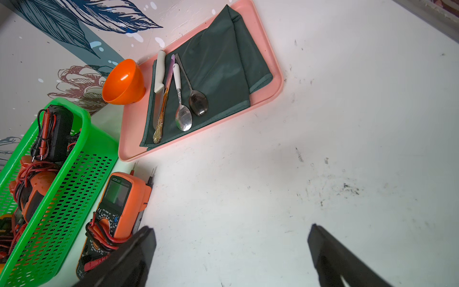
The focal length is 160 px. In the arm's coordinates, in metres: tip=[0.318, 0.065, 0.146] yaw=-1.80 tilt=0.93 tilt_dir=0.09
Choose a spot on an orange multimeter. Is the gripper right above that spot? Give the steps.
Orange multimeter: pixel (123, 202)
Where the gripper would land: (271, 224)
Offset right in the picture ≈ -0.238 m
Offset up in the picture ≈ 0.026 m
Picture right, in the arm's axes = (cos(yaw), sin(yaw)) = (cos(-1.80), sin(-1.80)) = (-0.227, -0.974)
Picture up, in the arm's axes = (-sin(yaw), cos(yaw)) = (0.974, -0.227)
Move = offset right × picture right + offset up × picture up = -0.238 × (-0.227, -0.974) + 0.026 × (0.974, -0.227) = (0.079, 0.226) m
Goal = tip + move = (0.318, 0.065) + (0.079, 0.226) = (0.397, 0.291) m
Distance to move = √(0.079² + 0.226²) = 0.239 m
Lined up (within 0.02 m)? 0.239 ≥ 0.02, so no
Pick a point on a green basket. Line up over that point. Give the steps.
Green basket: pixel (39, 254)
Where the gripper would land: (271, 224)
Offset right in the picture ≈ -0.422 m
Offset up in the picture ≈ -0.056 m
Picture right, in the arm's axes = (cos(yaw), sin(yaw)) = (cos(-1.80), sin(-1.80)) = (-0.227, -0.974)
Picture up, in the arm's axes = (-sin(yaw), cos(yaw)) = (0.974, -0.227)
Move = offset right × picture right + offset up × picture up = -0.422 × (-0.227, -0.974) + (-0.056) × (0.974, -0.227) = (0.041, 0.424) m
Goal = tip + move = (0.318, 0.065) + (0.041, 0.424) = (0.359, 0.489) m
Distance to move = √(0.041² + 0.424²) = 0.426 m
Lined up to begin with (within 0.02 m)? 0.426 ≥ 0.02, so no
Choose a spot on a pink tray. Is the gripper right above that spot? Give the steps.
Pink tray: pixel (131, 151)
Where the gripper would land: (271, 224)
Offset right in the picture ≈ -0.305 m
Offset up in the picture ≈ 0.131 m
Picture right, in the arm's axes = (cos(yaw), sin(yaw)) = (cos(-1.80), sin(-1.80)) = (-0.227, -0.974)
Picture up, in the arm's axes = (-sin(yaw), cos(yaw)) = (0.974, -0.227)
Move = offset right × picture right + offset up × picture up = -0.305 × (-0.227, -0.974) + 0.131 × (0.974, -0.227) = (0.197, 0.267) m
Goal = tip + move = (0.318, 0.065) + (0.197, 0.267) = (0.515, 0.332) m
Distance to move = √(0.197² + 0.267²) = 0.332 m
Lined up (within 0.02 m)? 0.332 ≥ 0.02, so no
